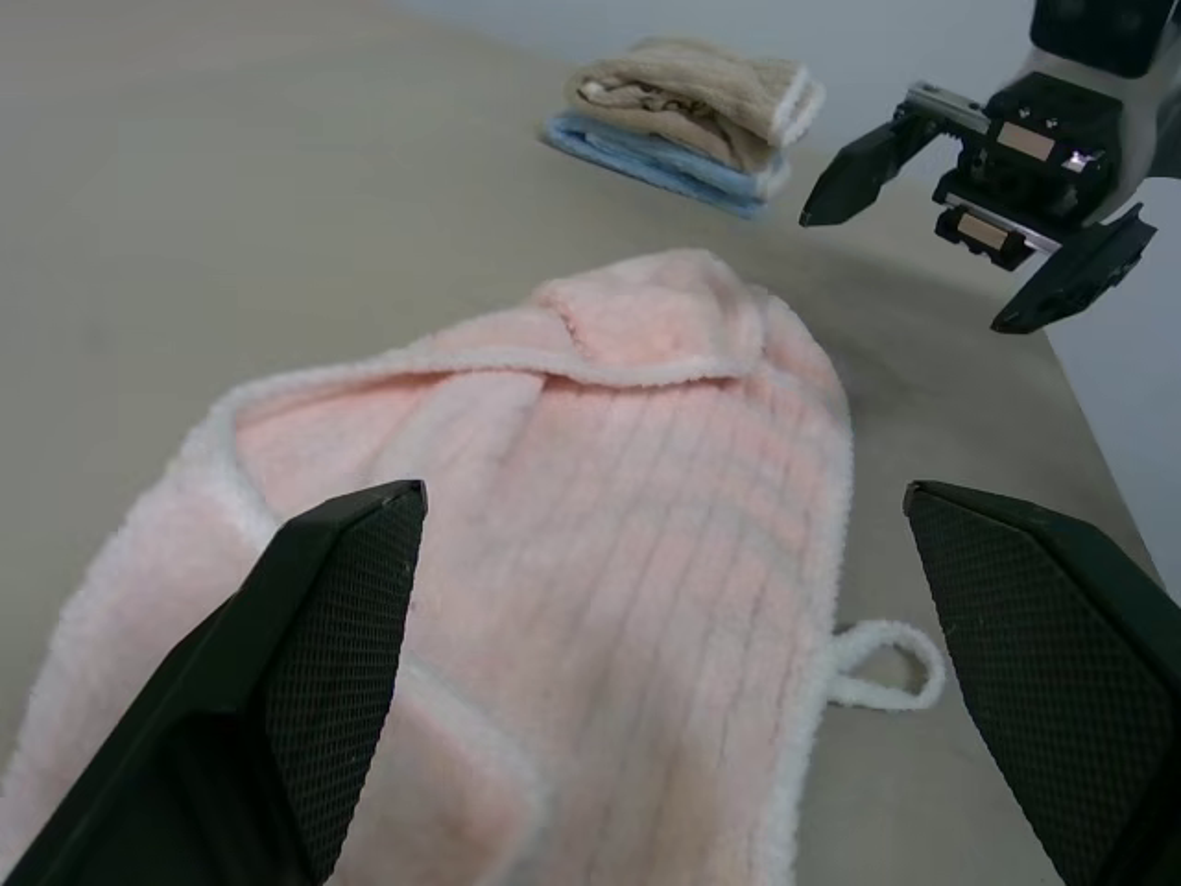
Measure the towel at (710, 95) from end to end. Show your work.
True size ≈ 13.5 cm
Endpoints: (607, 59), (805, 130)
Size in pixels = √((805 - 607)² + (130 - 59)²) = 210 px
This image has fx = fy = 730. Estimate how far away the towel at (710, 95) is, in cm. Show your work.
Distance = focal length · true size / size in pixels = 730 · 13.5 / 210 = 46.9 cm
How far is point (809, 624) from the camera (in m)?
0.20
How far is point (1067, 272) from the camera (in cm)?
23.0
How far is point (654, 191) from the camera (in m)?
0.49
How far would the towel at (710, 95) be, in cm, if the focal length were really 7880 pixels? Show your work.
Distance = focal length · true size / size in pixels = 7880 · 13.5 / 210 = 506.6 cm
